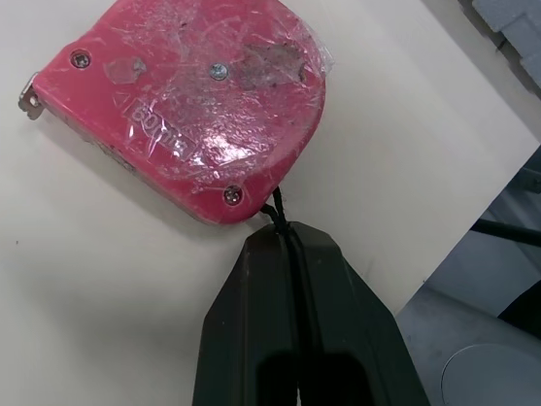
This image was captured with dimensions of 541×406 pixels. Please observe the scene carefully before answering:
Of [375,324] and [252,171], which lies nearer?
[375,324]

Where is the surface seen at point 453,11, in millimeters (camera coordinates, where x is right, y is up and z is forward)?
(60, 64, 127)

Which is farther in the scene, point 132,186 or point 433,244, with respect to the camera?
point 433,244

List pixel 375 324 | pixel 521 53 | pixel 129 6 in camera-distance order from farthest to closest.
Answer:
pixel 521 53 > pixel 129 6 > pixel 375 324

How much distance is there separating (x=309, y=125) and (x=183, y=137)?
0.030 m

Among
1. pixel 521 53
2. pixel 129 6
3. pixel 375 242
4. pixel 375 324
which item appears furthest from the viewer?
pixel 521 53

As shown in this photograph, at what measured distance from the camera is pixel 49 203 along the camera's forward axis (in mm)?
89

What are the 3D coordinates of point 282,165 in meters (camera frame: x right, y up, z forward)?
(0.003, 0.009, 0.090)

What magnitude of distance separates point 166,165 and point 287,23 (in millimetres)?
46

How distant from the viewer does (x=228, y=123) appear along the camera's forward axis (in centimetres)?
8.8

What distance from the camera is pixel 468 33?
12.8 centimetres

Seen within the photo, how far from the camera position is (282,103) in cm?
9.1

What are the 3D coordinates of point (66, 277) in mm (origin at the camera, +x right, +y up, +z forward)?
(-49, -18, 88)

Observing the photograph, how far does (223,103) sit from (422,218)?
0.220ft

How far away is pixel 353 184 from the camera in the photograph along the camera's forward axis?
4.26 inches

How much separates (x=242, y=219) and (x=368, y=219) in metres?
0.040

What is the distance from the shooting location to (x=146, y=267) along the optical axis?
0.302ft

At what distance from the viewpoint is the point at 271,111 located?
9.1 centimetres

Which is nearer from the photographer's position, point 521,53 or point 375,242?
point 375,242

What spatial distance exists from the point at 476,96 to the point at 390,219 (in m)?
0.053

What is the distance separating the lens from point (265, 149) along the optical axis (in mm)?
89

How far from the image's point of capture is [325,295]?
0.066 m

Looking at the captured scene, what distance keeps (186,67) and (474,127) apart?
0.093 m
